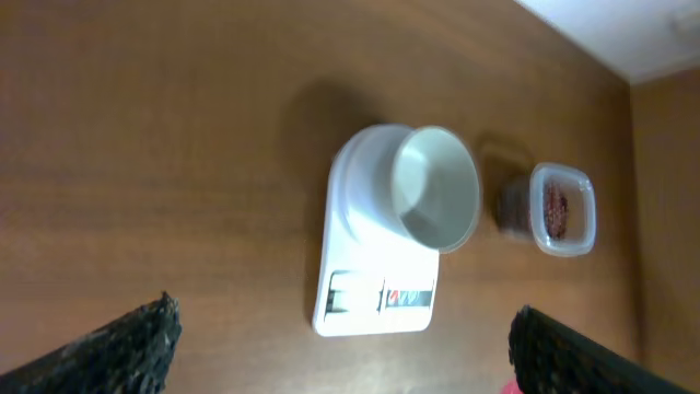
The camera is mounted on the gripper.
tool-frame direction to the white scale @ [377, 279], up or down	down
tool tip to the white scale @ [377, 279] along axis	23 centimetres
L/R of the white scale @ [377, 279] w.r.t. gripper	right
